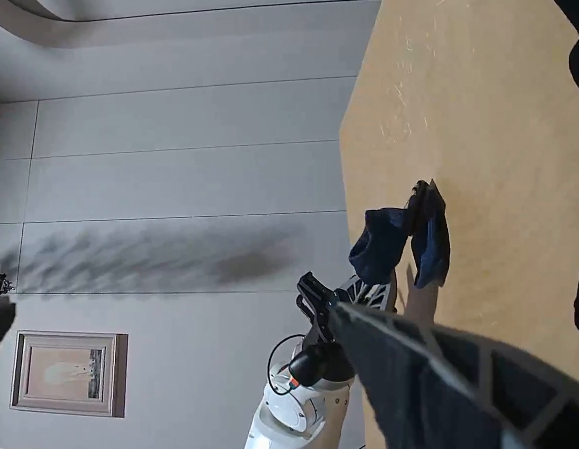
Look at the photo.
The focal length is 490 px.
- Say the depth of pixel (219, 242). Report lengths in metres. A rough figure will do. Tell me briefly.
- Looks like 2.6 meters.
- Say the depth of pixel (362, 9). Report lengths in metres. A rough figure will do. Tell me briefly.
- Looks like 2.5 meters.
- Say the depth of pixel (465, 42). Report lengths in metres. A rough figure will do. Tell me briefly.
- Looks like 0.4 meters.
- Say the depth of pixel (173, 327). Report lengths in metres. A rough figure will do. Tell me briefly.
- Looks like 2.4 meters.
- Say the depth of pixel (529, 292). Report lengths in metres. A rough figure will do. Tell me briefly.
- Looks like 0.3 meters.
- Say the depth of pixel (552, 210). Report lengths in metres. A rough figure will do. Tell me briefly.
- Looks like 0.3 meters.
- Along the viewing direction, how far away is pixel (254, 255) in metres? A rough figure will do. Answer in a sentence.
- The depth is 2.6 meters.
